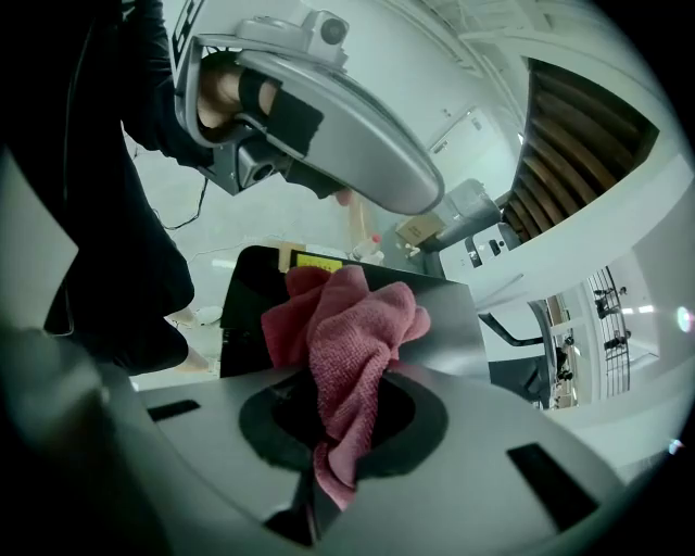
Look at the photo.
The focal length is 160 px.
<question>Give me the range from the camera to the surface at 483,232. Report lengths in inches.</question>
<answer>It's about 54.9 in away.</answer>
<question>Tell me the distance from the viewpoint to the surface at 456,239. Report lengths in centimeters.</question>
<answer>200.8 cm or so.</answer>
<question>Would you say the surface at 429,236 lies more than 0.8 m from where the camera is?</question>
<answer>yes</answer>
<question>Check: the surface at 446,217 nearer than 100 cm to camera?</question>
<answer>no</answer>
